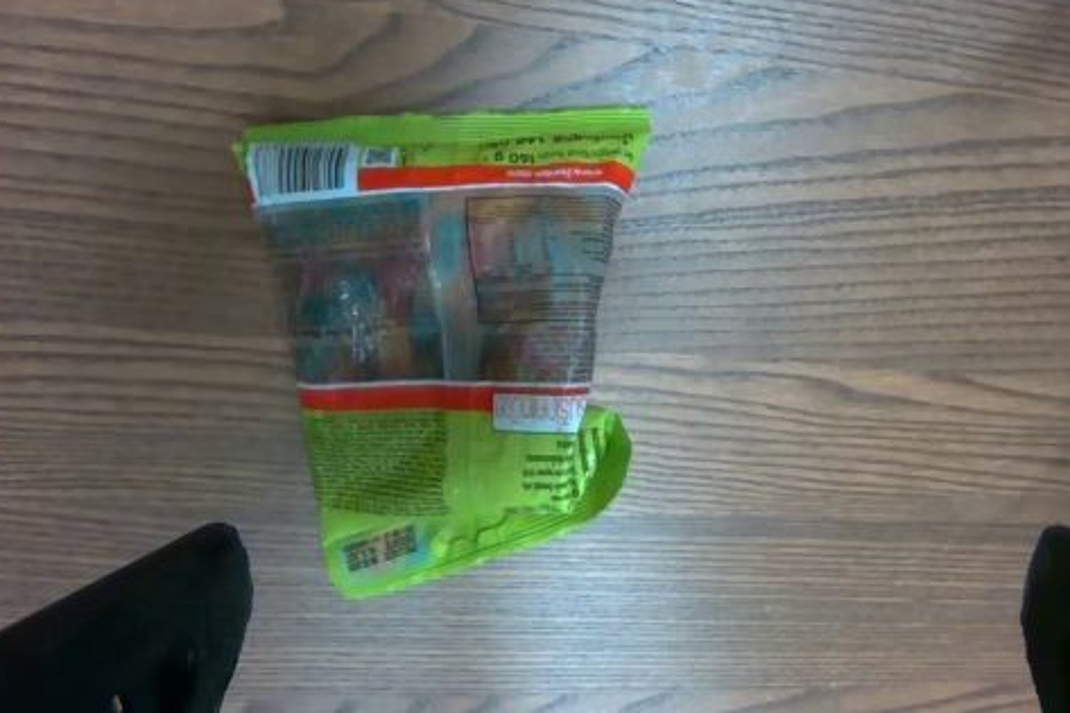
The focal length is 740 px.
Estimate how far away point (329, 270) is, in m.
0.252
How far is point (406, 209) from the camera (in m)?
0.244
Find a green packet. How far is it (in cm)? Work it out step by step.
Position in the image: (437, 216)
Edges: (440, 116), (482, 560)
Size in the image = √((482 − 440)² + (560 − 116)²) = 446 px
True size ≈ 15.9 cm
Depth = focal length × true size / size in the image = 740 × 15.9 / 446 = 26.4 cm
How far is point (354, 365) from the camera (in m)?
0.256
